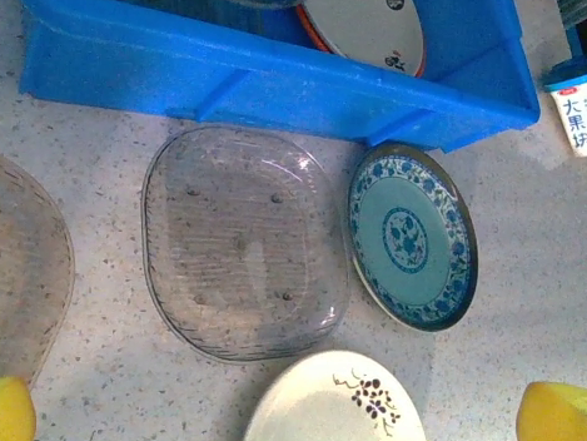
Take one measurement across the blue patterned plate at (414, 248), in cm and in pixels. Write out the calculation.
Actual size ≈ 14.7 cm
Edges: (400, 146), (426, 329)
Apparent size = √((426 − 400)² + (329 − 146)²) = 185 px
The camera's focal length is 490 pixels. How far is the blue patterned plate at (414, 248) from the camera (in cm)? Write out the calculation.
Distance from the camera = focal length × actual size / apparent size = 490 × 14.7 / 185 = 38.9 cm
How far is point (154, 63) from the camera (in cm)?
23.3
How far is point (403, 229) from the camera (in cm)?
39.4
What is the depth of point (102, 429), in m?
0.24
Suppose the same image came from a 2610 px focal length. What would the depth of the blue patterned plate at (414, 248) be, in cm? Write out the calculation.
Distance from the camera = focal length × actual size / apparent size = 2610 × 14.7 / 185 = 207.4 cm
